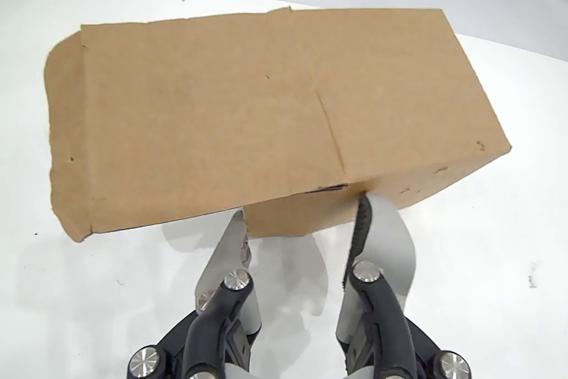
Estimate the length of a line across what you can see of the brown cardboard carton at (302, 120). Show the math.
Actual span ~ 17.0 cm
Edges: (50, 135), (491, 110)
Span in pixels = sqrt((491 - 50)**2 + (135 - 110)**2) = 442 px
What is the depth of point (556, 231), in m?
0.203
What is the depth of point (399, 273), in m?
0.089
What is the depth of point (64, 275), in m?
0.138
